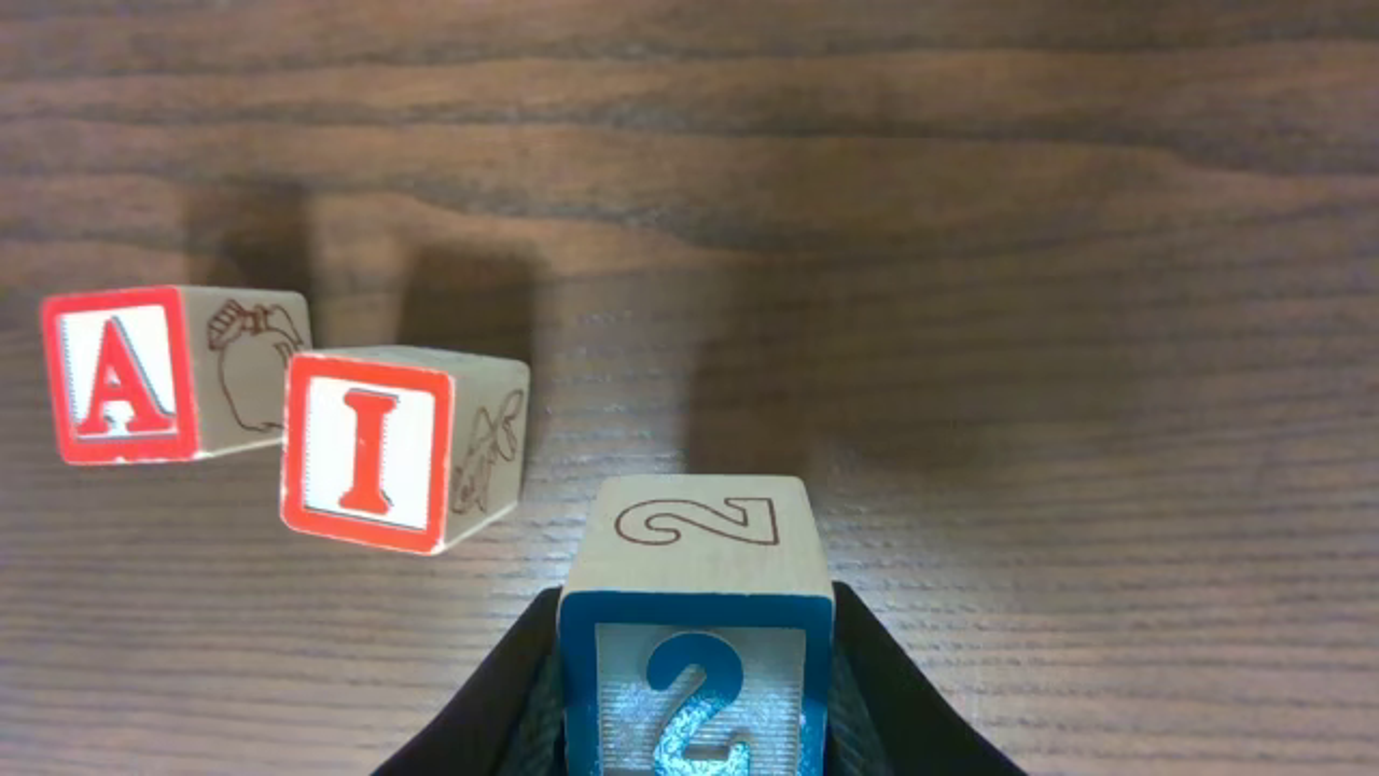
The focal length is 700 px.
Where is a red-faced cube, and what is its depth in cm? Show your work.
Pixel: (404, 412)
Edges: (287, 439), (519, 459)
Size in the image = sqrt((519 - 287)^2 + (459 - 439)^2) = 233 px
Physical size ≈ 3.9 cm
Depth = focal length * physical size / size in the image = 700 * 3.9 / 233 = 11.7 cm
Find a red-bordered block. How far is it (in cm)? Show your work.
Pixel: (113, 330)
Edges: (111, 292), (128, 460)
Size in the image = sqrt((128 - 111)^2 + (460 - 292)^2) = 169 px
Physical size ≈ 2.9 cm
Depth = focal length * physical size / size in the image = 700 * 2.9 / 169 = 12.0 cm
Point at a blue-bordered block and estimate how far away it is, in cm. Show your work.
Pixel: (701, 570)
Edges: (559, 626), (832, 626)
Size in the image = 832 - 559 = 273 px
Physical size ≈ 2.9 cm
Depth = focal length * physical size / size in the image = 700 * 2.9 / 273 = 7.4 cm
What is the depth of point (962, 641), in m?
0.126
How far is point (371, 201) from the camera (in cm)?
14.1
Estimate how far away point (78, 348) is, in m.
0.120
